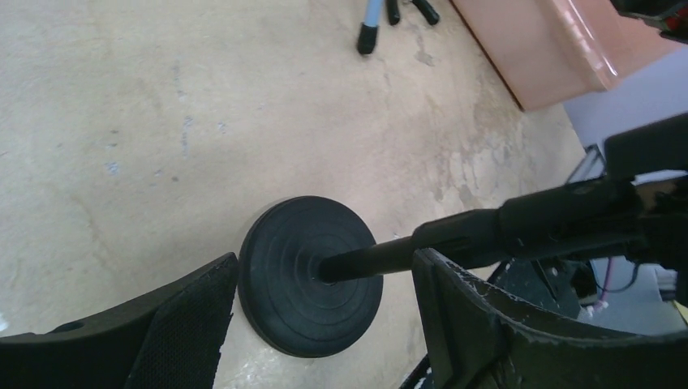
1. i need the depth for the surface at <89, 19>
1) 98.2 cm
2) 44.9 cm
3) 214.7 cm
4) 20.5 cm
4
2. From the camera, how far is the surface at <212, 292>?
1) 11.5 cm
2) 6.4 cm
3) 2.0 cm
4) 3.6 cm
1
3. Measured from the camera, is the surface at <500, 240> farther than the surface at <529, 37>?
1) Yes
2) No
2
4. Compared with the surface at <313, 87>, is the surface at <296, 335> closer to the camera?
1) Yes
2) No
1
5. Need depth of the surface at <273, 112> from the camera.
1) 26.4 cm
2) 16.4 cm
1
